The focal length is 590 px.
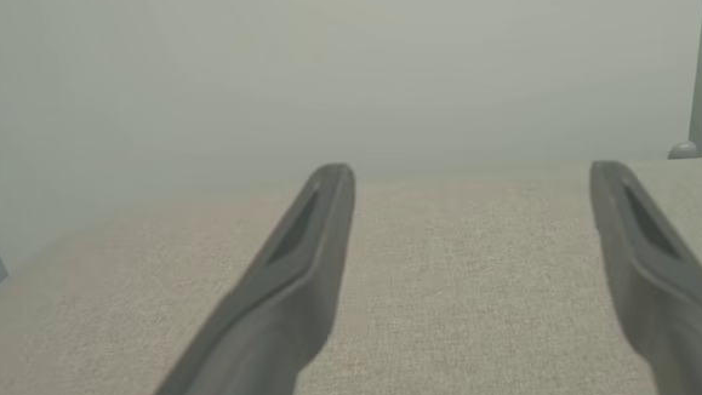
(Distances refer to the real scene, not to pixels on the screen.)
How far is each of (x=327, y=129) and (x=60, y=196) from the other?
0.361 meters

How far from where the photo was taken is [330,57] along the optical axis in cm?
73.1

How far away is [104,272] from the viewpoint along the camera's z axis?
45.8cm

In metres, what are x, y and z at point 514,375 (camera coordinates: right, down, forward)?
(0.080, 0.087, 0.289)

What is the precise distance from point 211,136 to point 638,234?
749mm

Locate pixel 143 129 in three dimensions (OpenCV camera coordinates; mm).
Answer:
(-252, -88, 799)

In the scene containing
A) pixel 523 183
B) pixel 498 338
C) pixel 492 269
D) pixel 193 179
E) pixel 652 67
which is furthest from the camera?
pixel 193 179

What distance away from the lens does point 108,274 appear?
1.490ft

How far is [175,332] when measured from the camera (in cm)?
37.5

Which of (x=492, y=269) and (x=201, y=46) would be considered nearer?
(x=492, y=269)

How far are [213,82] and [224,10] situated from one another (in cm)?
9.2

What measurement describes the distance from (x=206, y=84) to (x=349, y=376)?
53.3 centimetres

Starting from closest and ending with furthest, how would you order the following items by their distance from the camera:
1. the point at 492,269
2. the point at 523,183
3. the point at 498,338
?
the point at 498,338, the point at 492,269, the point at 523,183

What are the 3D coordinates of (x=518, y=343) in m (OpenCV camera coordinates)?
(0.087, 0.077, 0.306)

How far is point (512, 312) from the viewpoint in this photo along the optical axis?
1.074 ft

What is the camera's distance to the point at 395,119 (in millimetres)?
762

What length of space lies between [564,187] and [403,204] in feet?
0.410

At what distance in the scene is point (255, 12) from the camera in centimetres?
71.3

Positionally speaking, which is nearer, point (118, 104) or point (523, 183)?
point (523, 183)

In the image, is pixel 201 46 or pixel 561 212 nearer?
pixel 561 212

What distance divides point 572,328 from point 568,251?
0.071 meters

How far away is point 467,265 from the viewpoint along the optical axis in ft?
1.215

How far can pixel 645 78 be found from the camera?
0.700m
